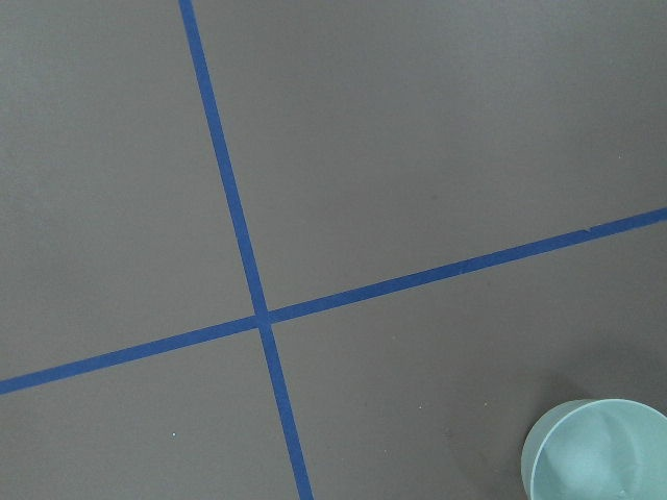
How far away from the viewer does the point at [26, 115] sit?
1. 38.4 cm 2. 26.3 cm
1. 38.4 cm
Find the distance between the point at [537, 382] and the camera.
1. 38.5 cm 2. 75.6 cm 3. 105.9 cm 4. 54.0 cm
1. 38.5 cm
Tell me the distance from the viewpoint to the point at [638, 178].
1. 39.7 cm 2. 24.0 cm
1. 39.7 cm
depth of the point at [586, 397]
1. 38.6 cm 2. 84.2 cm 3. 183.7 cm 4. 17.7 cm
1. 38.6 cm
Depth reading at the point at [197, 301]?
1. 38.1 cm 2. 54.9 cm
1. 38.1 cm
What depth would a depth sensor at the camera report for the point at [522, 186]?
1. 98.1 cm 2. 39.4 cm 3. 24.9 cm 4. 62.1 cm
2. 39.4 cm
